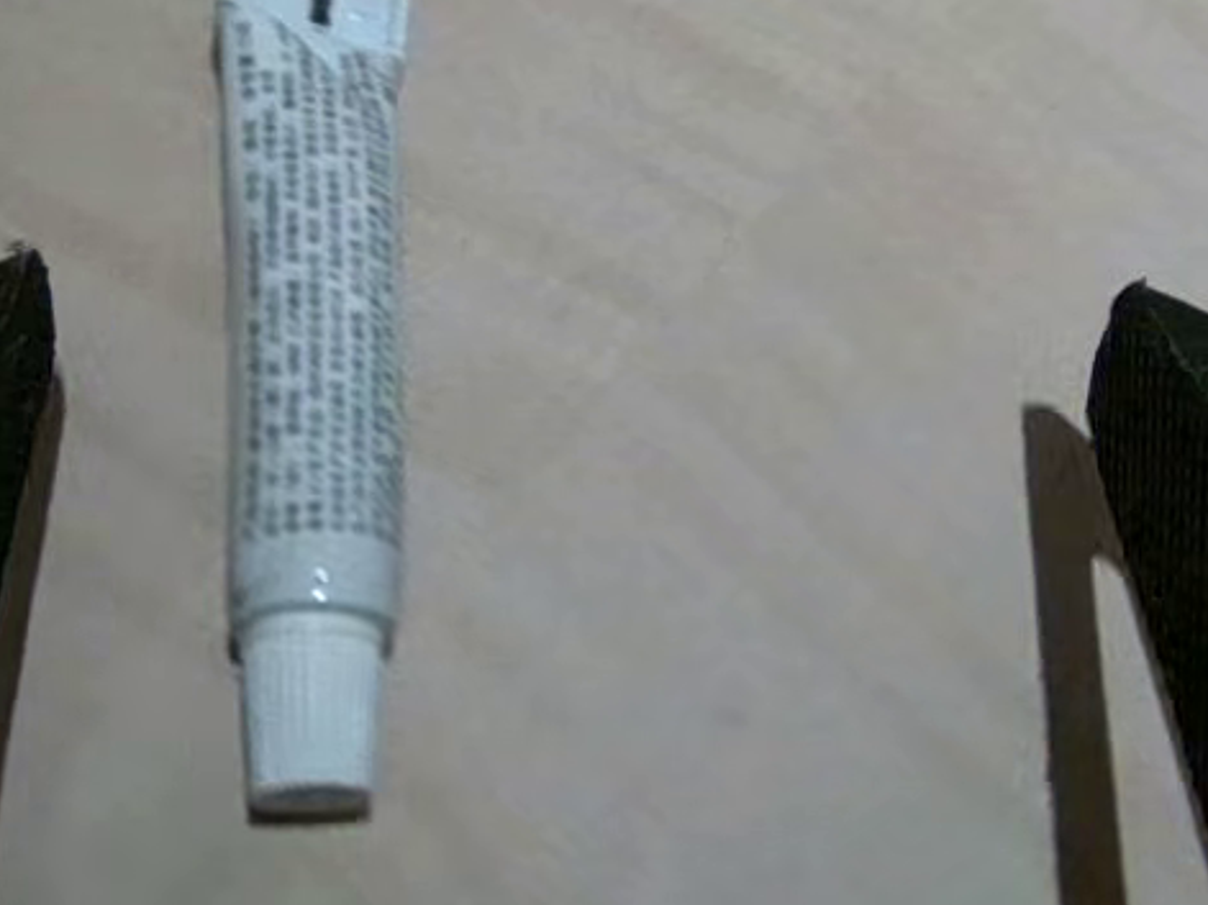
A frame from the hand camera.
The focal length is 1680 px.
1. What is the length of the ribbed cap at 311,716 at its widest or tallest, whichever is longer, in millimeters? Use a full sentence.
The real-world length of the ribbed cap at 311,716 comes to approximately 14 mm.
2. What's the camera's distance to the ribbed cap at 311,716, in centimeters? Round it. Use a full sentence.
The ribbed cap at 311,716 is at a depth of 12 cm.
